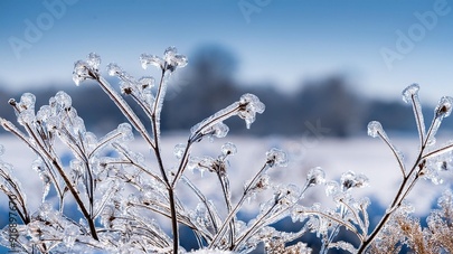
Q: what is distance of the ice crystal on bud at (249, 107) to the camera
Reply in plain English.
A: Seen from the camera, the ice crystal on bud at (249, 107) lies at a depth of 44.1 centimeters.
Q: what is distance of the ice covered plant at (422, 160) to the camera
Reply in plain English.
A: Seen from the camera, the ice covered plant at (422, 160) lies at a depth of 46.6 centimeters.
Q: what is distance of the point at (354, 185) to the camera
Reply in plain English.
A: Seen from the camera, the point at (354, 185) lies at a depth of 49.3 centimeters.
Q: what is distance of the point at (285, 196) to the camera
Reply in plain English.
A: Seen from the camera, the point at (285, 196) lies at a depth of 48.4 centimeters.
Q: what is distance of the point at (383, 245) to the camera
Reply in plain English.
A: Seen from the camera, the point at (383, 245) lies at a depth of 52.5 centimeters.
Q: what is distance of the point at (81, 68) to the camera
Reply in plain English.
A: Seen from the camera, the point at (81, 68) lies at a depth of 43.5 centimeters.
